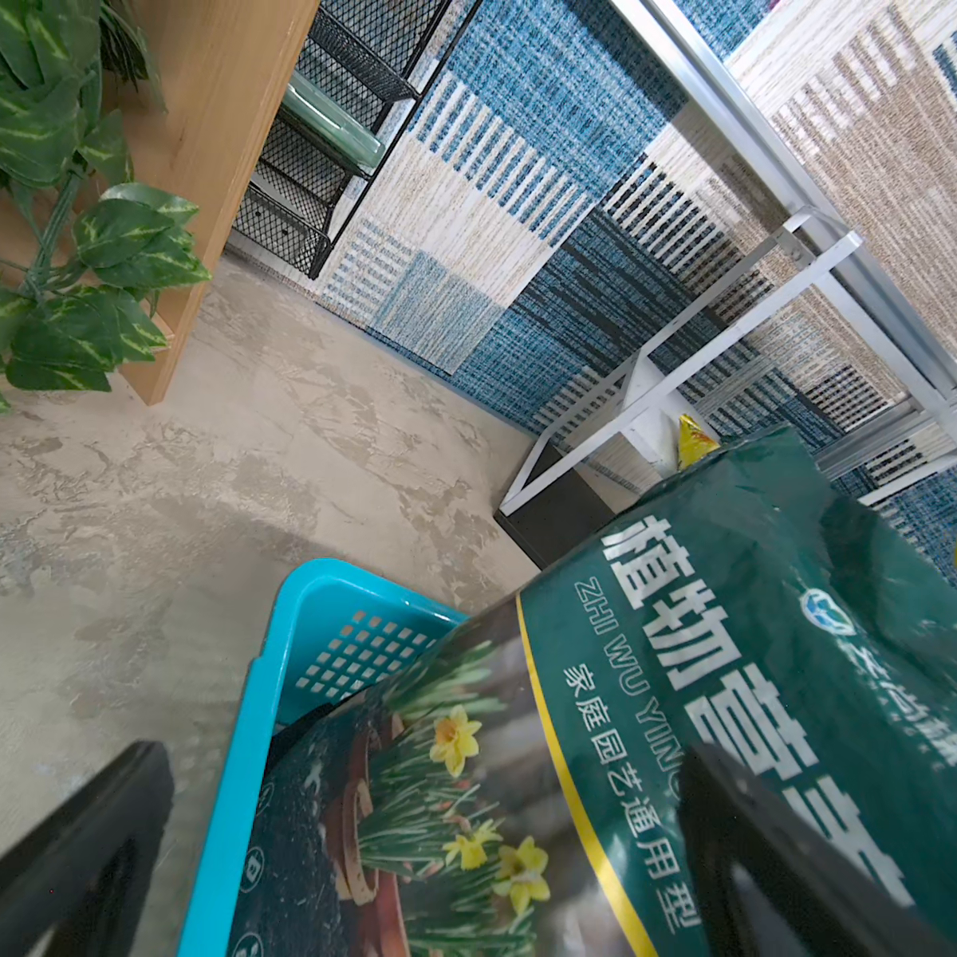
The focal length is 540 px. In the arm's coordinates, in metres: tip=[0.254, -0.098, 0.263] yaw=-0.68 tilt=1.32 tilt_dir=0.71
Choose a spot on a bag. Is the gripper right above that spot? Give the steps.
Bag: pixel (468, 819)
Where the gripper would land: (98, 935)
Error right in the image ~ 0.093 m
Error up in the image ~ 0.026 m
Image right, in the arm's axes = (cos(yaw), sin(yaw)) = (cos(-0.68), sin(-0.68)) = (0.778, -0.629)
Image up, in the arm's axes = (-sin(yaw), cos(yaw)) = (0.629, 0.778)
Move = error right * image right + error up * image up = 0.093 * (0.778, -0.629) + 0.026 * (0.629, 0.778) = (0.089, -0.038) m
Target = tip + move = (0.254, -0.098) + (0.089, -0.038) = (0.343, -0.136) m
Distance to move = sqrt(0.089**2 + (-0.038)**2) = 0.097 m
Lined up (within 0.02 m)? 0.097 >= 0.02, so no
